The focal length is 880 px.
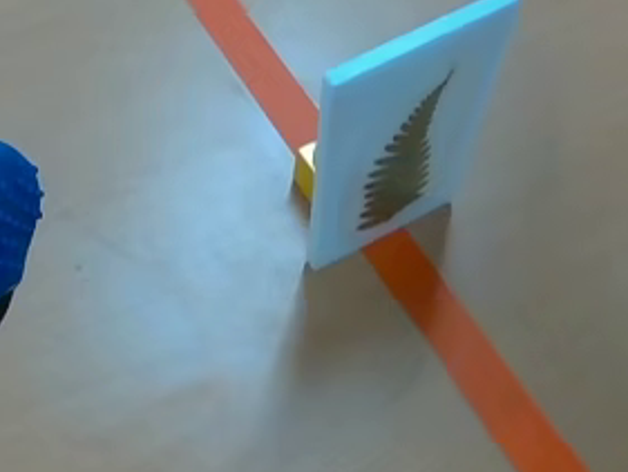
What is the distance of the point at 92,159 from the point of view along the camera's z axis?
314 millimetres

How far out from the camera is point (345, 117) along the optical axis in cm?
23.4

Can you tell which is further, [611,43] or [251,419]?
[611,43]

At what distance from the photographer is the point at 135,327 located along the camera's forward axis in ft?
0.950

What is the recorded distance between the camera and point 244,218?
12.23 inches

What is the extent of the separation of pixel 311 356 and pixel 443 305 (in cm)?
4.9

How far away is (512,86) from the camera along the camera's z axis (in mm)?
349

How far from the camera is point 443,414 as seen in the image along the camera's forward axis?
11.36 inches

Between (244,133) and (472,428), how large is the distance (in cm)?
13.0

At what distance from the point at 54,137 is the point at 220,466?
13.0cm

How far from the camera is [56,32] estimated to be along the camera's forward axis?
33.6 cm

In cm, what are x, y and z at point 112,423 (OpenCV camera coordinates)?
(-6.1, 5.7, 27.5)

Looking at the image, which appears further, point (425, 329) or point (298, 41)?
point (298, 41)

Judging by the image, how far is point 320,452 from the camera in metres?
0.279

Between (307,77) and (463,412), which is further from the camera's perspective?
(307,77)

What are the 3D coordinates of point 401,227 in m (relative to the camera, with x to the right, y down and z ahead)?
(0.031, -0.004, 0.316)

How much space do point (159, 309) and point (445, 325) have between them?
96 millimetres
